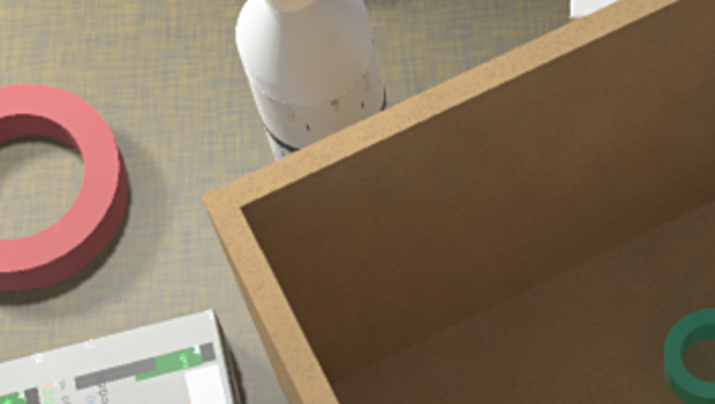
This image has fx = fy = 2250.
the bottle located at (307,51) z distance from camera:
1090 millimeters
the point at (669,372) distance from lens:
1119 millimeters
the point at (596,356) range from camera:
1149 millimeters
the point at (356,256) z distance from camera:
1053 millimeters
deeper object, the point at (525,210) vs the point at (66,70):
The point at (66,70)
the point at (291,191) depth (from camera):
976 millimeters
